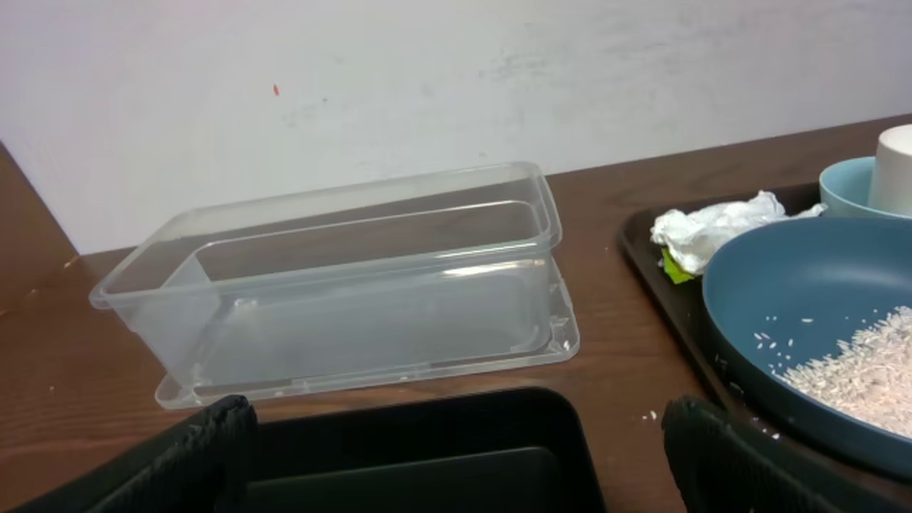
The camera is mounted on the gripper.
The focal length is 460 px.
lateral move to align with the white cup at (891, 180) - right 30.9cm
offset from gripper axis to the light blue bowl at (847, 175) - right 32.5cm, then down 3.5cm
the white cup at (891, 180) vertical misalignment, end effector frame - down 2.3cm
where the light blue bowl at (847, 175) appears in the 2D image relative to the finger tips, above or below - above
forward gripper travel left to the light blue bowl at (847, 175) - 30.4cm
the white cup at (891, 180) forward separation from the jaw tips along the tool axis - 24.9cm
